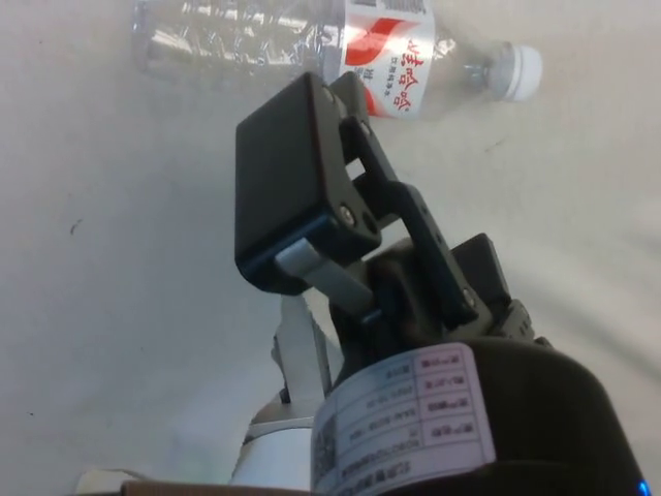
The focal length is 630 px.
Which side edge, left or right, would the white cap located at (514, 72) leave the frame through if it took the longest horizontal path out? left
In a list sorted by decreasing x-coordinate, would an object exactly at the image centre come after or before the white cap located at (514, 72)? after
